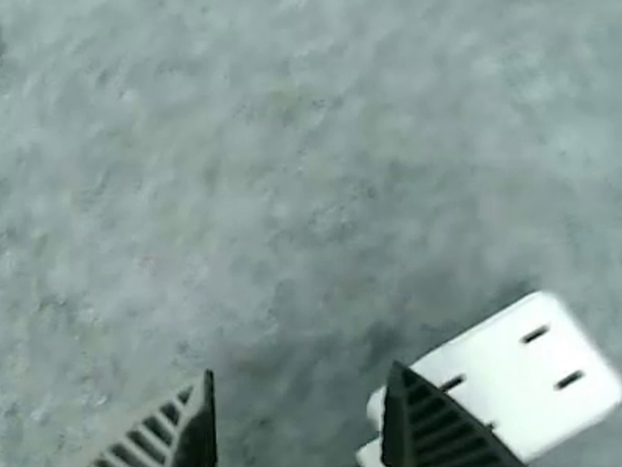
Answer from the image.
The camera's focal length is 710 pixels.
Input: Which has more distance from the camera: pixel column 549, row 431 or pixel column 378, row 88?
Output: pixel column 378, row 88
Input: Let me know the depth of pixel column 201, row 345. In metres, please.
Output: 0.191
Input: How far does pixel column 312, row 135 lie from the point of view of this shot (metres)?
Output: 0.222
